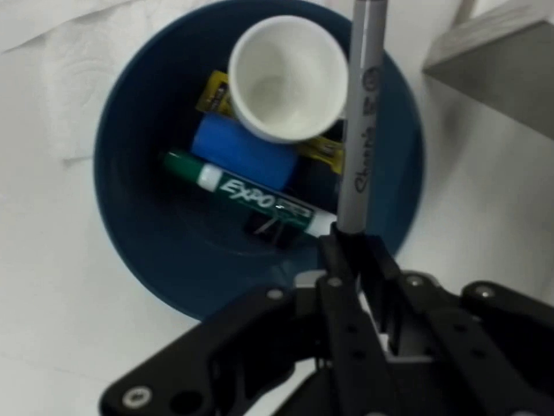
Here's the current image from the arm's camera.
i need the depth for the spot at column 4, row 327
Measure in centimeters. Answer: about 26.8 centimeters
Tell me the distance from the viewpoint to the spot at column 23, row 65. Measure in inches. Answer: about 9.8 inches
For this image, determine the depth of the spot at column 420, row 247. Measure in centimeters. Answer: about 31.2 centimeters
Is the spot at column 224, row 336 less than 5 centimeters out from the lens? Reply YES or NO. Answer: NO
